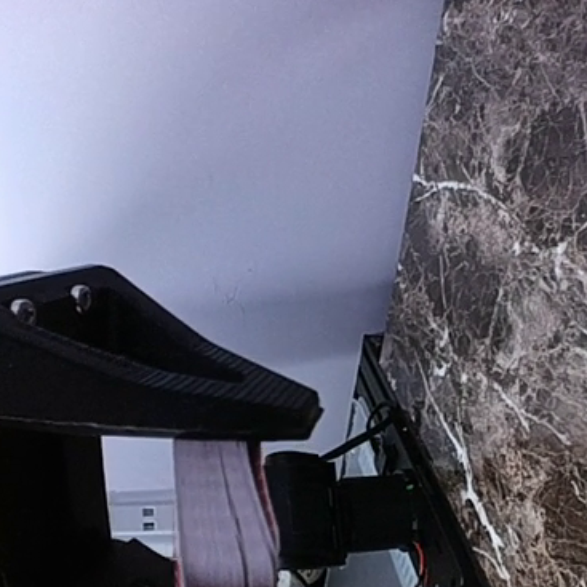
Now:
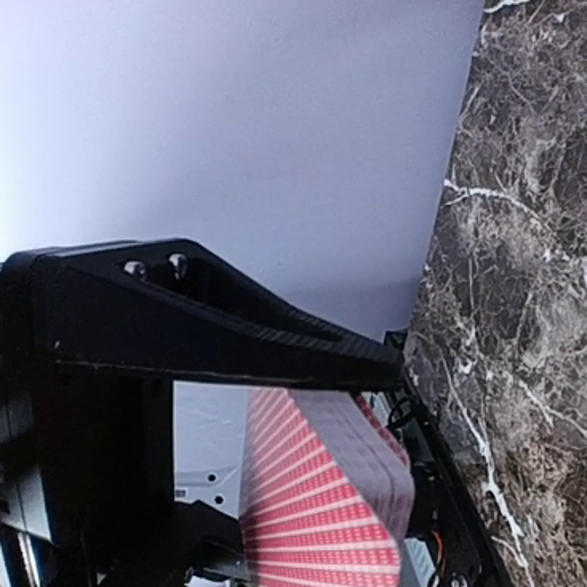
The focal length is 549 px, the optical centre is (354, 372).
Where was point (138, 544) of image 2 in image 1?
[60, 580]
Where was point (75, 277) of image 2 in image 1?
moved
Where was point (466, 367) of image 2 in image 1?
[441, 369]
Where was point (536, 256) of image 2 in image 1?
[505, 250]
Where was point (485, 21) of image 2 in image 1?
[447, 8]
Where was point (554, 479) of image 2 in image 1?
[532, 486]
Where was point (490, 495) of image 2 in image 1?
[469, 503]
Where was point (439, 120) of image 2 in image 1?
[406, 114]
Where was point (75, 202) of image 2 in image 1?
[39, 217]
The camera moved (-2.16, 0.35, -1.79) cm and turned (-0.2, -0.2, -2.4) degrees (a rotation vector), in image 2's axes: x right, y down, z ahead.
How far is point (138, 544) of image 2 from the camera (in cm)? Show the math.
In image 1: (60, 580)
Lens distortion: too large to triangulate
Estimated depth: about 15.7 cm
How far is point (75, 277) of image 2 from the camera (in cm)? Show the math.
In image 1: it moved, so can't triangulate
Estimated depth: about 9.9 cm
